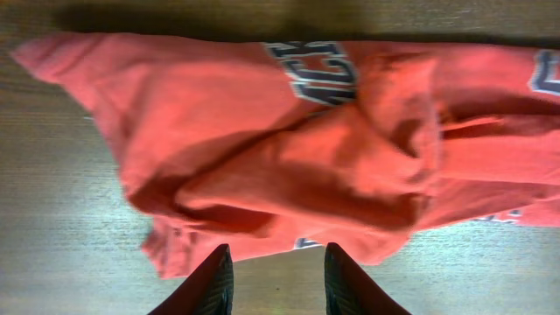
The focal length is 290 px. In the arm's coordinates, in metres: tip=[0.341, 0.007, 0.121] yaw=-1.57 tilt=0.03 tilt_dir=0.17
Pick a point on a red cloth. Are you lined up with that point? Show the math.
Red cloth: at (353, 143)
Spot straight below the gripper: (280, 155)
Offset right in the image ≈ 0.043 m
Offset up in the image ≈ 0.008 m
Image right, in the arm's axes = (cos(yaw), sin(yaw)) = (cos(-1.57), sin(-1.57)) = (0.001, -1.000)
Image up, in the arm's axes = (-sin(yaw), cos(yaw)) = (1.000, 0.001)
Move = offset right × image right + offset up × image up = 0.043 × (0.001, -1.000) + 0.008 × (1.000, 0.001) = (0.008, -0.043) m
Goal = tip + move = (0.341, 0.007) + (0.008, -0.043) = (0.349, -0.036) m
Length of the move = √(0.008² + (-0.043)²) = 0.044 m
Lined up (within 0.02 m)? 0.044 ≥ 0.02, so no
